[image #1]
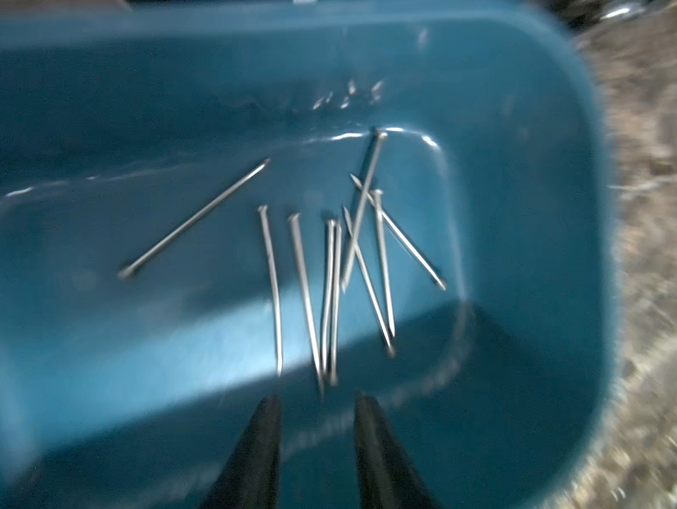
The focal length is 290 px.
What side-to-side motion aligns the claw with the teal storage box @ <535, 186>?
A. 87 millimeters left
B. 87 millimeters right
B.
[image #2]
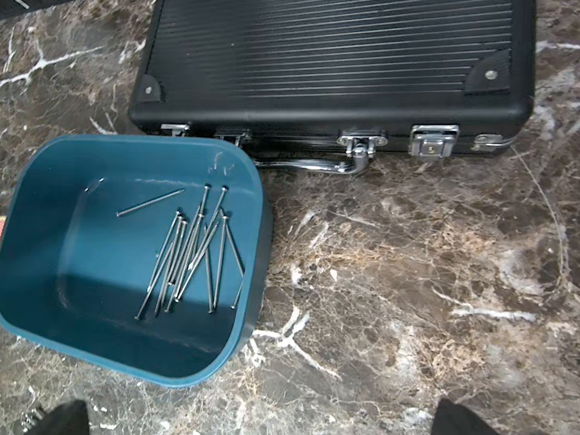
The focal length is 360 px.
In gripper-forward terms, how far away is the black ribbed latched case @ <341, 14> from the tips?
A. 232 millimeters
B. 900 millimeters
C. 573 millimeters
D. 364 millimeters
A.
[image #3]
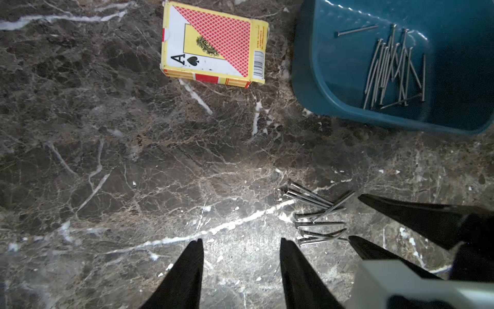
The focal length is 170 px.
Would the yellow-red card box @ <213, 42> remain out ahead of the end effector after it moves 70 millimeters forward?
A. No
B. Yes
B.
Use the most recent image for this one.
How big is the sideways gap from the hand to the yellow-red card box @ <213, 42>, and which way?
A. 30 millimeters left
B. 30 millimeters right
A.
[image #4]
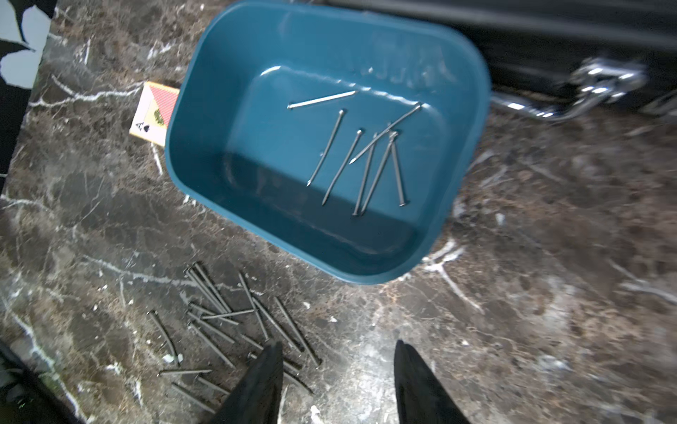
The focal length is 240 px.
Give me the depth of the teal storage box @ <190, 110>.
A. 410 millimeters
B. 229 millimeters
B.
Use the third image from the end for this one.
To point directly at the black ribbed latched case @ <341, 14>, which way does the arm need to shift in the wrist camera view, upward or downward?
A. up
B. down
A.
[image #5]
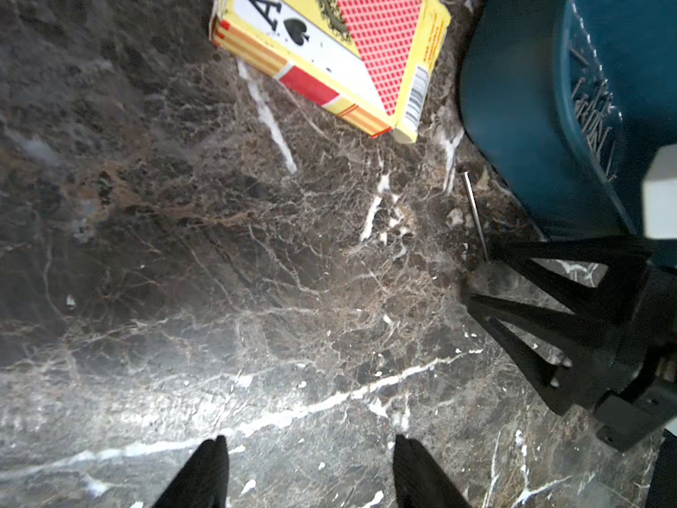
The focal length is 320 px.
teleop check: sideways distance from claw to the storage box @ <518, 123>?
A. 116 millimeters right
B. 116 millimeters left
A.
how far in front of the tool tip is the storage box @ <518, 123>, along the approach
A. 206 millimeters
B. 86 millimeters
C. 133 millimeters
C.
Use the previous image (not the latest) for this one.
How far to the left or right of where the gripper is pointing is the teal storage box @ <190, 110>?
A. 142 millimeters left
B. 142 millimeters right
A.
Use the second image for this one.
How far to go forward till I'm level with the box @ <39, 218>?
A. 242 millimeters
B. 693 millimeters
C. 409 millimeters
A.
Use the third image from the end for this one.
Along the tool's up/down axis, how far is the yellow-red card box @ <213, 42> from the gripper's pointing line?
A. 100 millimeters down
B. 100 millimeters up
B.
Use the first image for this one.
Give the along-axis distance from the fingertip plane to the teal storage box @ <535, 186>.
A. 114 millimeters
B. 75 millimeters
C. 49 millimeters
C.
